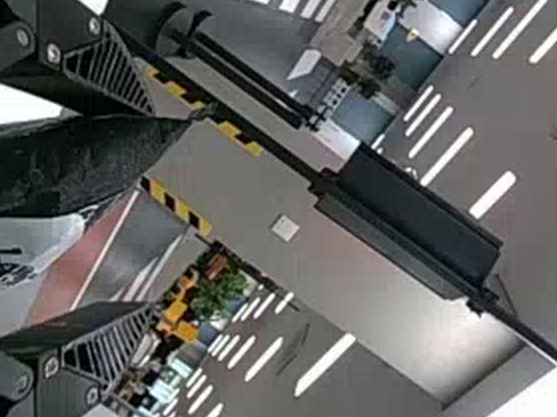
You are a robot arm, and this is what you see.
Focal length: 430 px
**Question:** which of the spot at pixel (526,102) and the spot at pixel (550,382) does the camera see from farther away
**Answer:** The spot at pixel (526,102)

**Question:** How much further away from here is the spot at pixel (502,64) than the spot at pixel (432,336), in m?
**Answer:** 4.24 m

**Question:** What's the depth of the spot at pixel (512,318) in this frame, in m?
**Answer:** 1.59 m

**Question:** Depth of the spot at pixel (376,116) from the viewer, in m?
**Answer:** 11.77 m

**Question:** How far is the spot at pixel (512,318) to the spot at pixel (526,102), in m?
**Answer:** 4.14 m

